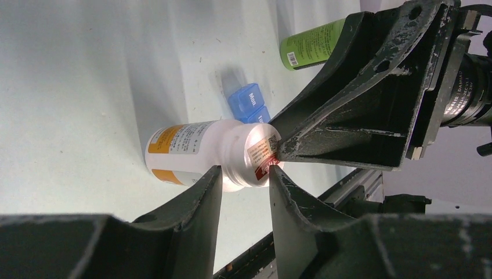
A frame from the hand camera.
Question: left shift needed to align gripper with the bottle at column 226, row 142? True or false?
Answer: True.

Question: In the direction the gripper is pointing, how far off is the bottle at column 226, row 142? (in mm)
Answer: 13 millimeters.

